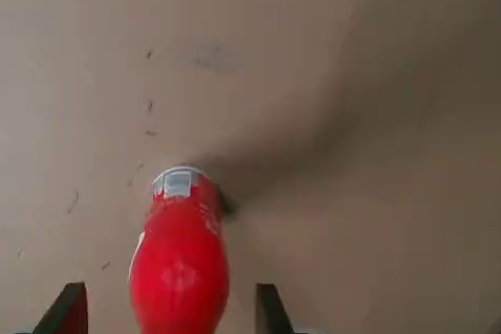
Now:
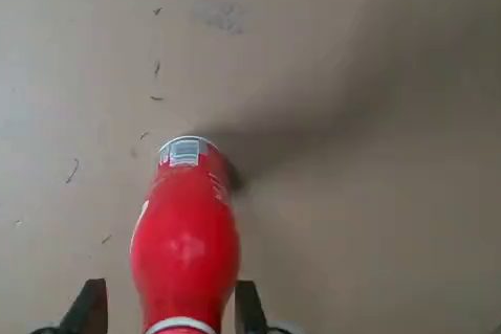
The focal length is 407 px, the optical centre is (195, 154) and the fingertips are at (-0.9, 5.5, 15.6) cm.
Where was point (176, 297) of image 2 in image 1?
[170, 323]
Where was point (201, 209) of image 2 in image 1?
[193, 240]
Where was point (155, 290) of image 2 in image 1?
[152, 316]
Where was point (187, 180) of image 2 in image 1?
[179, 212]
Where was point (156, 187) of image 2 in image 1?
[151, 219]
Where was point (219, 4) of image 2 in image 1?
[206, 46]
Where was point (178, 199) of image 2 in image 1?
[172, 231]
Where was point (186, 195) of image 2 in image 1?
[178, 226]
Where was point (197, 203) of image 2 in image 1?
[189, 234]
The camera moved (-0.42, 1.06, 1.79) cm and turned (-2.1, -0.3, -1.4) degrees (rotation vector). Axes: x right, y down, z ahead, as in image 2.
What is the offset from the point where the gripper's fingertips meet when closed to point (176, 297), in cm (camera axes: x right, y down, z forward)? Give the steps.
In image 1: (170, 323)
Lens distortion: small
Without the rotation = (170, 323) rotated by (2.1, 0.3, 1.4) degrees = (169, 305)
Shift in y = 305 - 297 = 8 px, too small to triangulate
Depth ≈ 14.2 cm
Right of the camera = (x - centre x) × depth / focal length = (176 - 195) × 14.2 / 407 = -0.7 cm
Down from the camera = (y - centre y) × depth / focal length = (297 - 154) × 14.2 / 407 = 5.0 cm
From the fingertips = (right, down, depth) - fingertips = (-0.7, 5.0, 14.2) - (-0.9, 5.5, 15.6) = (0.2, -0.5, -1.4) cm
Between the fingers? yes
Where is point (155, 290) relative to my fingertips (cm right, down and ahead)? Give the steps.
In image 1: (152, 316)
Lens distortion: small
Without the rotation = (152, 316) rotated by (2.1, 0.3, 1.4) degrees = (151, 298)
Shift in y = 298 - 290 = 8 px, too small to triangulate
Depth ≈ 14.9 cm
Right of the camera = (x - centre x) × depth / focal length = (155 - 195) × 14.9 / 407 = -1.5 cm
Down from the camera = (y - centre y) × depth / focal length = (290 - 154) × 14.9 / 407 = 5.0 cm
From the fingertips = (right, down, depth) - fingertips = (-1.5, 5.0, 14.9) - (-0.9, 5.5, 15.6) = (-0.6, -0.5, -0.7) cm
Between the fingers? yes
